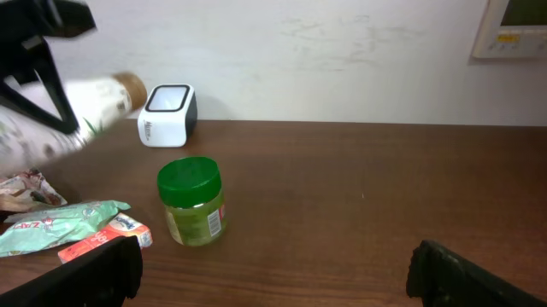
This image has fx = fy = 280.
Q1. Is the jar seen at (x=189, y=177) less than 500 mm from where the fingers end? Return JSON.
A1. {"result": true}

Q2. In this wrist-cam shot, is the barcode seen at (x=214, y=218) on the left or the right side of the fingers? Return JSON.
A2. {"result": "left"}

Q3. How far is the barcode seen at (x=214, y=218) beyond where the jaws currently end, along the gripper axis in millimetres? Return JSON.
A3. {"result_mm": 175}

